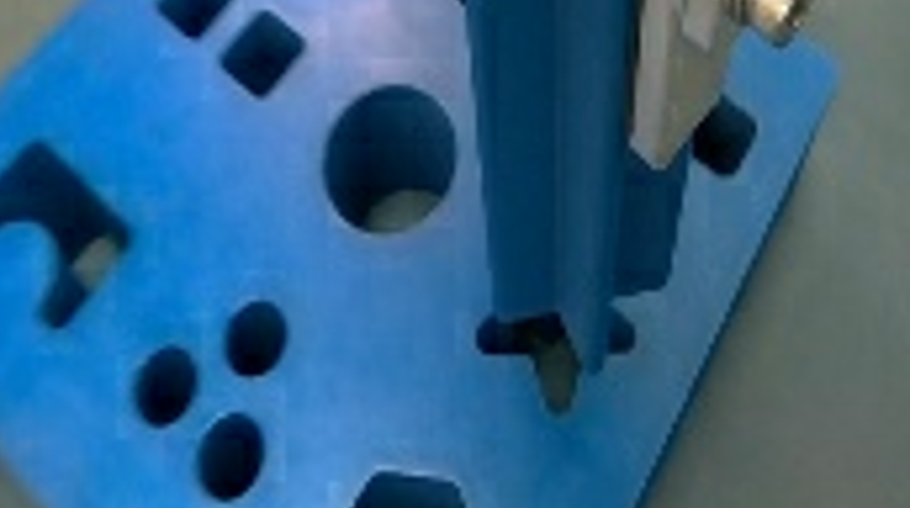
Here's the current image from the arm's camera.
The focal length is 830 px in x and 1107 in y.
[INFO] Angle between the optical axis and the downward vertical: 27 deg
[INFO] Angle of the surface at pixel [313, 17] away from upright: 89 deg
